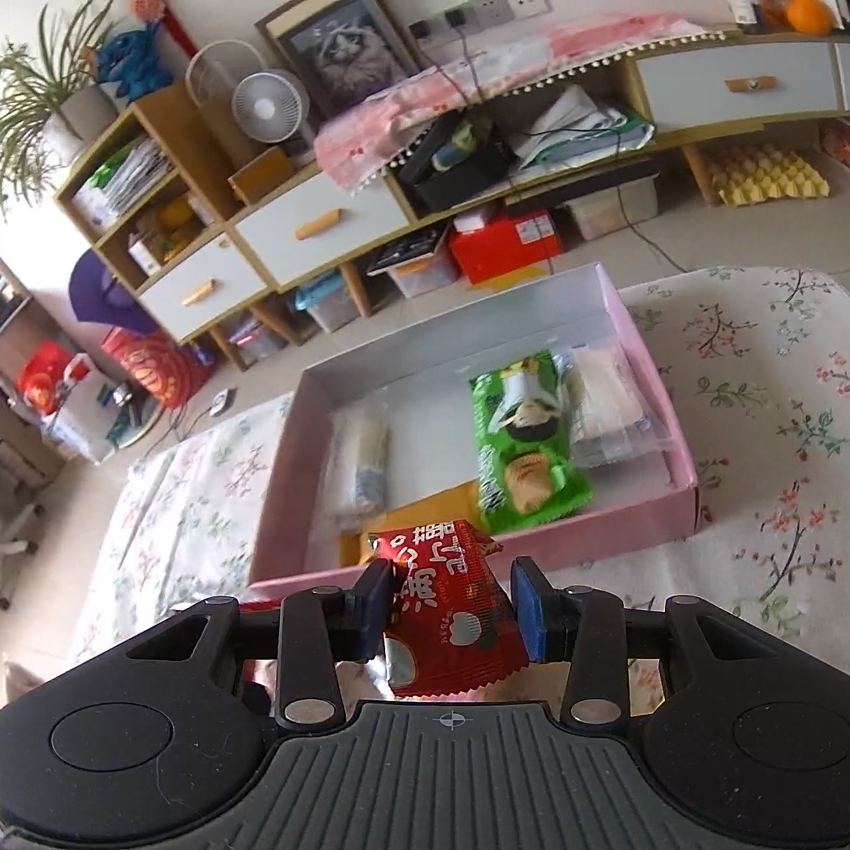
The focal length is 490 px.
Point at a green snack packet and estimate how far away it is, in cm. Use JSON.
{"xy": [531, 485], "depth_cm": 23.7}
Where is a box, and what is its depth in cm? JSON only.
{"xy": [647, 503], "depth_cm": 19.7}
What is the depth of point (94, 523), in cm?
132.5
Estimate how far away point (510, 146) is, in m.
0.85
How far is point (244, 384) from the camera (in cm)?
128.5
